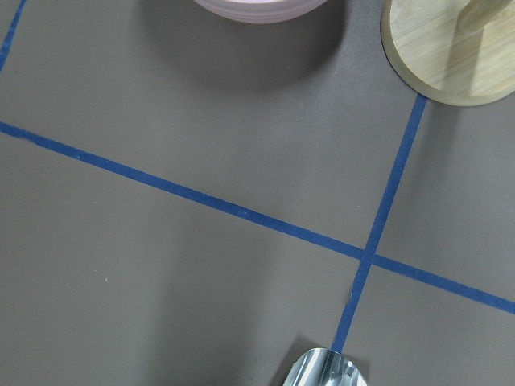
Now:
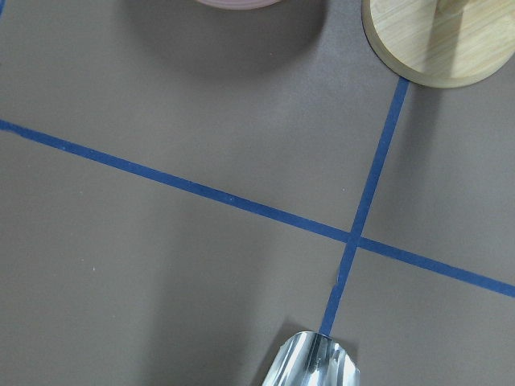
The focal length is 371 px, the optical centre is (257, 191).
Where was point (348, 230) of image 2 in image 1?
[363, 247]
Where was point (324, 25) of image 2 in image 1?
[343, 39]
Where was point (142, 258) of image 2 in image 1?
[155, 270]
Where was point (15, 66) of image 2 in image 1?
[31, 73]
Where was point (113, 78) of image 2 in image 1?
[129, 88]
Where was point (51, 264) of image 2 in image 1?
[62, 274]
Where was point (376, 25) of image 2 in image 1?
[396, 41]
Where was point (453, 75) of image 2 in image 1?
[472, 94]
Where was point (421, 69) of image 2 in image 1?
[439, 87]
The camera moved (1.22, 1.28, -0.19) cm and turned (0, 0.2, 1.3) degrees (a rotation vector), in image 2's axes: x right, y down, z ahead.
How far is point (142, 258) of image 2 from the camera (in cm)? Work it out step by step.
Match in image 1: (155, 270)
Lens distortion: small
Corrected for the turn = (155, 270) rotated by (0, -0.2, -1.3) degrees = (155, 272)
Disparity in y = 272 - 258 = 14 px
Pixels from centre = 272 - 191 = 81 px
Depth = (focal length * move down - pixels from centre * move ahead) / disparity = (371 * 1.28 - 81 * (-0.19)) / 14 = (474.88 - (-15.39)) / 14 = 490.27 / 14 = 35.0 cm
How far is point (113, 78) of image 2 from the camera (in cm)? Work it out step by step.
Match in image 1: (129, 88)
Lens distortion: small
Corrected for the turn = (129, 88) rotated by (0, -0.2, -1.3) degrees = (125, 91)
Disparity in y = 91 - 78 = 13 px
Pixels from centre = 91 - 191 = -100 px
Depth = (focal length * move down - pixels from centre * move ahead) / disparity = (371 * 1.28 - (-100) * (-0.19)) / 13 = (474.88 - 19) / 13 = 455.88 / 13 = 35.1 cm
